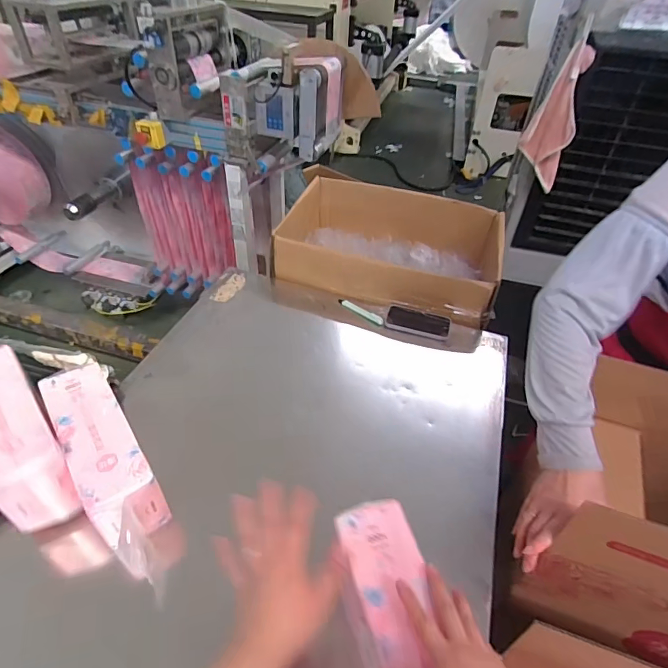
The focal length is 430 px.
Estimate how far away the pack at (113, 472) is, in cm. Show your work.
Edge pixels: (52, 375), (150, 581)
Real size ≈ 34.0 cm
Size in pixels = sqrt((150 - 52)^2 + (581 - 375)^2) = 228 px
Distance from the camera = focal length * real size / size in pixels = 430 * 34.0 / 228 = 64.1 cm
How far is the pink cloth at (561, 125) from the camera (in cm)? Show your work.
Edge pixels: (591, 46), (535, 175)
Real size ≈ 42.0 cm
Size in pixels = sqrt((591 - 535)^2 + (175 - 46)^2) = 141 px
Distance from the camera = focal length * real size / size in pixels = 430 * 42.0 / 141 = 128.1 cm
